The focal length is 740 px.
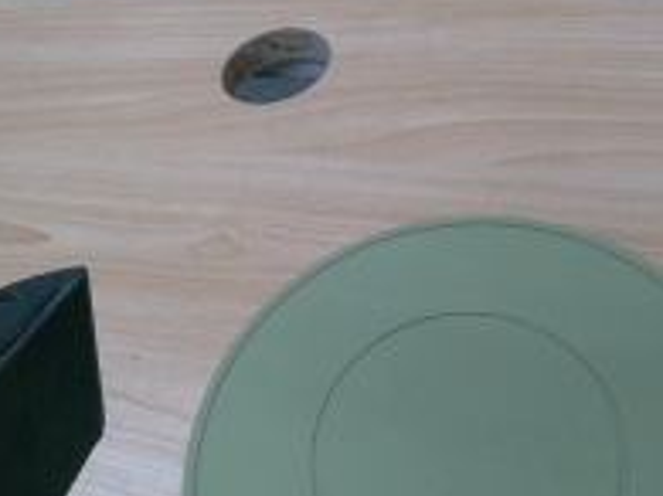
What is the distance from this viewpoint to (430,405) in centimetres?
20.7

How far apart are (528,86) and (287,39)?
11.9cm

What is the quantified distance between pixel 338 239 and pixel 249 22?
143 mm

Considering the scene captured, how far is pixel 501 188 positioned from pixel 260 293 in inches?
3.56

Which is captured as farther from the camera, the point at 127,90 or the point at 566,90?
the point at 127,90

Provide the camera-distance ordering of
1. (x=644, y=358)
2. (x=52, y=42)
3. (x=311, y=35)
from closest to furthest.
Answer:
(x=644, y=358), (x=311, y=35), (x=52, y=42)

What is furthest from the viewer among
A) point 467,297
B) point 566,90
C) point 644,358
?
point 566,90

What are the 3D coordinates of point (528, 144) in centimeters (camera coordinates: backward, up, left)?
(-26.4, 3.7, -7.1)

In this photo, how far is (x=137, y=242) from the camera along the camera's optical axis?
279 mm

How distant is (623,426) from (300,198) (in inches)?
5.38

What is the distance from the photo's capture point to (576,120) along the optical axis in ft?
0.87

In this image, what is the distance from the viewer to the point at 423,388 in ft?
0.69

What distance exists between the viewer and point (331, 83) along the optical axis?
308mm

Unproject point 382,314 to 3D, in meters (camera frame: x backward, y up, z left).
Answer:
(-0.229, -0.021, -0.016)

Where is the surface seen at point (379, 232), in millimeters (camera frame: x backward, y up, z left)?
(-249, 5, -16)

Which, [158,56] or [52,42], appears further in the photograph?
[52,42]

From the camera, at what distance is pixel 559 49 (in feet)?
0.95

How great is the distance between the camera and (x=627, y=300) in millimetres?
212

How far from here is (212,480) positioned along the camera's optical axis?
20.9 cm

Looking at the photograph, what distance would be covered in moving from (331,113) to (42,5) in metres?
0.20

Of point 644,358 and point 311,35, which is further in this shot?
point 311,35

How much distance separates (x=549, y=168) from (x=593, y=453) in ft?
0.34

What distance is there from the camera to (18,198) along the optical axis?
0.31 m
